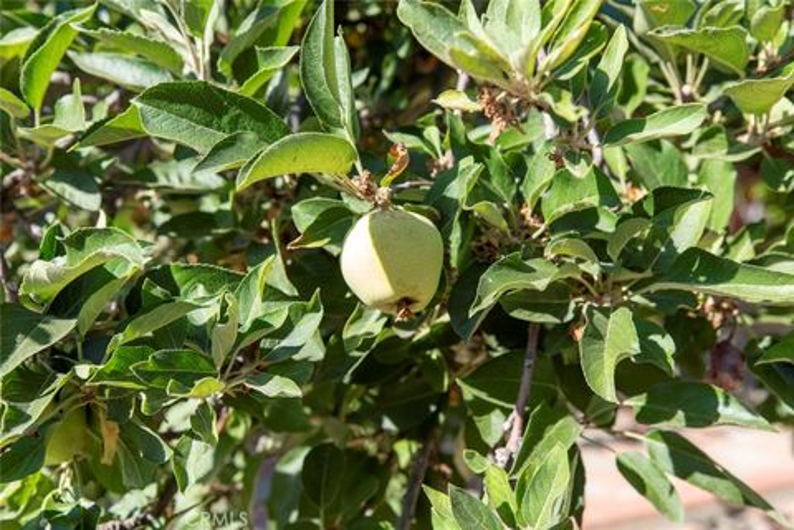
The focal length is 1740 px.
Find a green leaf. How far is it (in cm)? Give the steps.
Pixel: (204, 115)
Opposite edges: (134, 103), (285, 125)
Apparent size = sqrt((285 - 134)**2 + (125 - 103)**2) = 153 px
Physical size ~ 8.5 cm
Depth = focal length * physical size / apparent size = 1740 * 8.5 / 153 = 96.7 cm
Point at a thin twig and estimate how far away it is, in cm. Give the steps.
Pixel: (520, 399)
Opposite edges: (505, 466), (538, 325)
Apparent size = sqrt((538 - 505)**2 + (466 - 325)**2) = 145 px
Physical size ~ 8.6 cm
Depth = focal length * physical size / apparent size = 1740 * 8.6 / 145 = 103.2 cm
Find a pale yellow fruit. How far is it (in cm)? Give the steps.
Pixel: (392, 260)
Opposite edges: (373, 212), (416, 312)
Apparent size = sqrt((416 - 373)**2 + (312 - 212)**2) = 109 px
Physical size ~ 5.8 cm
Depth = focal length * physical size / apparent size = 1740 * 5.8 / 109 = 92.6 cm
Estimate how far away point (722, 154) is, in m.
1.105
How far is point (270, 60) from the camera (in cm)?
106.4
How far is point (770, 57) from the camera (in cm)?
111.4
